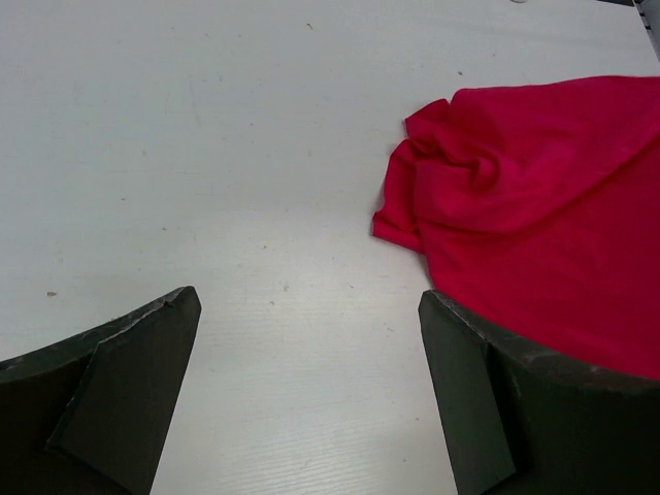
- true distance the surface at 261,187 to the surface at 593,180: 0.315 m
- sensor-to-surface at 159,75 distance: 0.428 m
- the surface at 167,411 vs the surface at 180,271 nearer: the surface at 167,411
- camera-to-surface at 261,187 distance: 0.417 m
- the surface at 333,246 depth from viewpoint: 0.417 m
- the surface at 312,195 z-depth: 0.429 m
